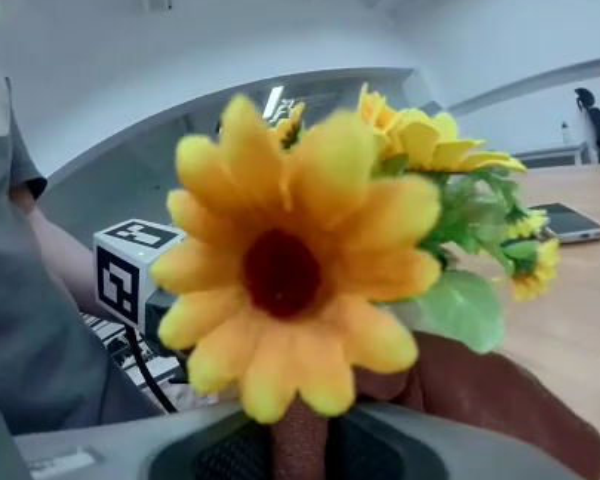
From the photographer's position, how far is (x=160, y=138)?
169.40 inches

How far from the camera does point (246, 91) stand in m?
2.027

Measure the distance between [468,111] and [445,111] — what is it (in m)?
0.341

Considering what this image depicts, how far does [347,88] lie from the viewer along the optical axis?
4.030m

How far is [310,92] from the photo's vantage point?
410.0 centimetres

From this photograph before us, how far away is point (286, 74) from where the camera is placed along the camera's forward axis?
2008 millimetres

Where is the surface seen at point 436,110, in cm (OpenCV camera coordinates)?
(186.9, -188.9, 272.5)

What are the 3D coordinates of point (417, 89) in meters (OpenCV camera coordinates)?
(1.579, -2.147, 2.697)

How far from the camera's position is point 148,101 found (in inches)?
64.55

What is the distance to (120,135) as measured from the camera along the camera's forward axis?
1621mm

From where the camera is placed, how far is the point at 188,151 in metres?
0.112

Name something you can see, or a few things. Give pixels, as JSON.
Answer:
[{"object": "large sunflower", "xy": [282, 270]}, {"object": "brown cloth", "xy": [497, 403]}]
